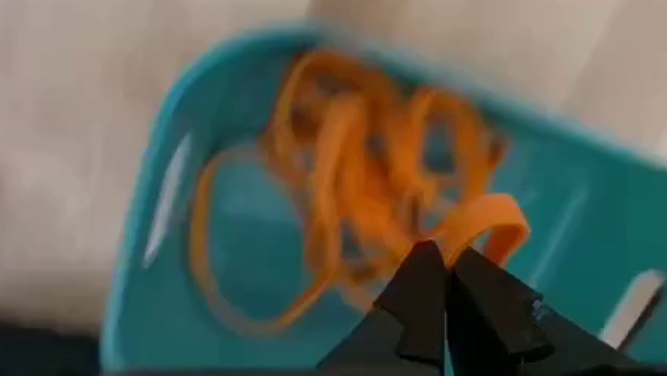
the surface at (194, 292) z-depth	7 in.
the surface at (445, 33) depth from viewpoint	6 in.
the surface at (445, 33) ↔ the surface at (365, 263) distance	3 in.
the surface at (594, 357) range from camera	2 in.
